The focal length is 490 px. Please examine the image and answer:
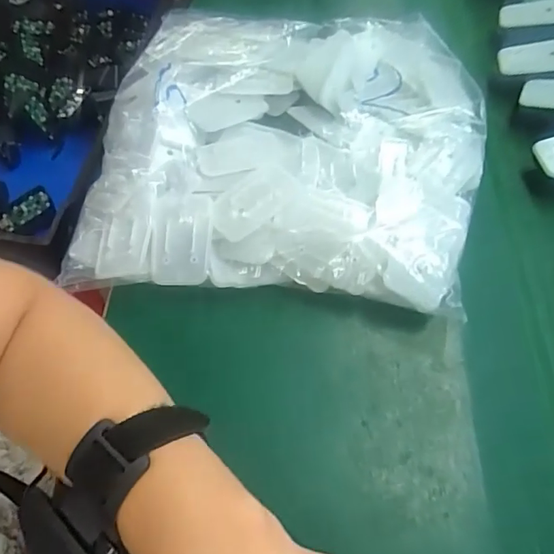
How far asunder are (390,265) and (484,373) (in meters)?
0.093

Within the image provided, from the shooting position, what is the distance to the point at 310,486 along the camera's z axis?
294 mm

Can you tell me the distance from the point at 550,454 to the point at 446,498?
0.244 ft

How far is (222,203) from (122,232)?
7.6 centimetres

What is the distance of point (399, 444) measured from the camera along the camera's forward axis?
31.1 cm

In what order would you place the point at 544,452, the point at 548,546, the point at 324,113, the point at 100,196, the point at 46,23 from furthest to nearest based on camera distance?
the point at 46,23 → the point at 324,113 → the point at 100,196 → the point at 544,452 → the point at 548,546

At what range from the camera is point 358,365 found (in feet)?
1.092

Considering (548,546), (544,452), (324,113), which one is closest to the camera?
(548,546)

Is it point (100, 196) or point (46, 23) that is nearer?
point (100, 196)

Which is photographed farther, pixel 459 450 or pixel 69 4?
pixel 69 4

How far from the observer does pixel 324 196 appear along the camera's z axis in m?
0.360

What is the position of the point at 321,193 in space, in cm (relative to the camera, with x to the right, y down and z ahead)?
(3.2, -6.1, 36.1)

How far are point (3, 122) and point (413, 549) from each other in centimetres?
66.7

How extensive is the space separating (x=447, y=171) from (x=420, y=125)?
0.049m

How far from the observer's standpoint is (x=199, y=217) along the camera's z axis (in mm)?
347

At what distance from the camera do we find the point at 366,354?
33.9 cm

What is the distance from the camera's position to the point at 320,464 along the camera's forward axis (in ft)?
0.986

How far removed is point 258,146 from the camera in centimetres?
40.2

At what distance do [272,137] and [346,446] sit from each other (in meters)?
0.249

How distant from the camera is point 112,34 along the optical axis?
2.494 ft

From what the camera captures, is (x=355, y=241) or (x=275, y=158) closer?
(x=355, y=241)

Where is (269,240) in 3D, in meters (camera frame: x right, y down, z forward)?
(-0.006, -0.026, 0.345)

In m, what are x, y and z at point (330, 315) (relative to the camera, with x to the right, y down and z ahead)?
(0.036, 0.026, 0.348)
